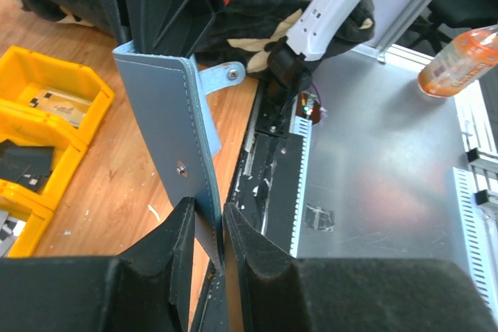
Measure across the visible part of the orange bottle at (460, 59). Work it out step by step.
True size ≈ 9.9 cm
Edges: (449, 44), (475, 79)
Apparent size = sqrt((475 - 449)^2 + (79 - 44)^2) = 44 px
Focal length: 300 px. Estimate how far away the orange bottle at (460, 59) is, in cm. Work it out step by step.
Depth = focal length * true size / apparent size = 300 * 9.9 / 44 = 67.5 cm
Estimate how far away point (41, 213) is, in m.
0.426
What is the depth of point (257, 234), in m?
0.101
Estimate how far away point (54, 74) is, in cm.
53.1
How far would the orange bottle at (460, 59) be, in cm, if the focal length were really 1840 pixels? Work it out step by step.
Depth = focal length * true size / apparent size = 1840 * 9.9 / 44 = 414.0 cm
